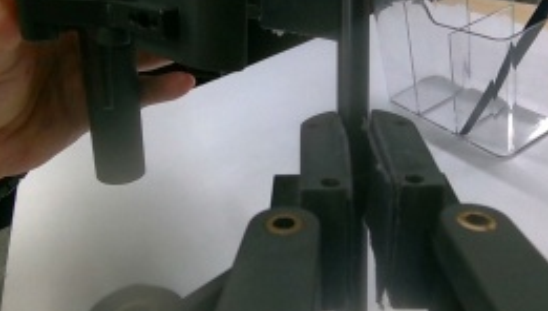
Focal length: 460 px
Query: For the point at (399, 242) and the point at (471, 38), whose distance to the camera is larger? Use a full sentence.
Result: Out of the point at (399, 242) and the point at (471, 38), the one further from the camera is the point at (471, 38).
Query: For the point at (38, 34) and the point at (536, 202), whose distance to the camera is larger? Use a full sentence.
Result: Out of the point at (38, 34) and the point at (536, 202), the one further from the camera is the point at (536, 202).
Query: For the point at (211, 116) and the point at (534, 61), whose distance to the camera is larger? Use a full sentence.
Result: Out of the point at (211, 116) and the point at (534, 61), the one further from the camera is the point at (211, 116).
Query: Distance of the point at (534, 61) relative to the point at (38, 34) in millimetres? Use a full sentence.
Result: Measured point to point, the point at (38, 34) and the point at (534, 61) are 256 millimeters apart.
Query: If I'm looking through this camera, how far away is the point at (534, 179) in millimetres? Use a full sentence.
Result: From the lens, the point at (534, 179) is about 263 millimeters away.
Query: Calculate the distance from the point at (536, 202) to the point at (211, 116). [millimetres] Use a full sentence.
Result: The straight-line distance between the point at (536, 202) and the point at (211, 116) is 296 millimeters.
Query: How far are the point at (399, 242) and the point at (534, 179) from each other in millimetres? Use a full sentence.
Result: Going straight from the point at (399, 242) to the point at (534, 179) covers 233 millimeters.
